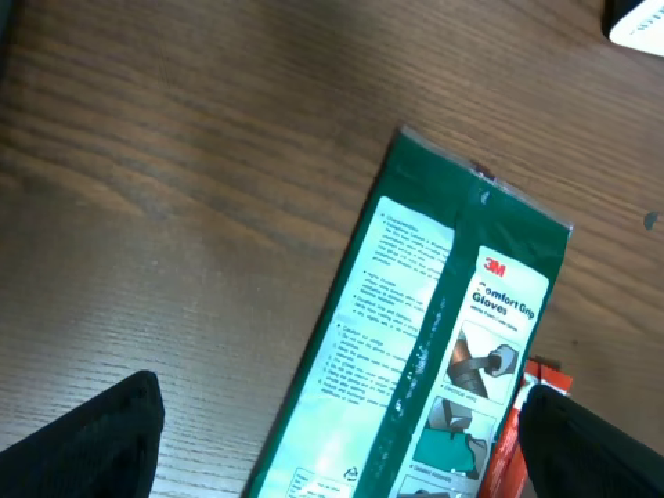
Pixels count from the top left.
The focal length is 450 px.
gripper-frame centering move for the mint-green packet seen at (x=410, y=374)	right 4.2 cm, down 10.6 cm
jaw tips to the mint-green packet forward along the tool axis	13.0 cm
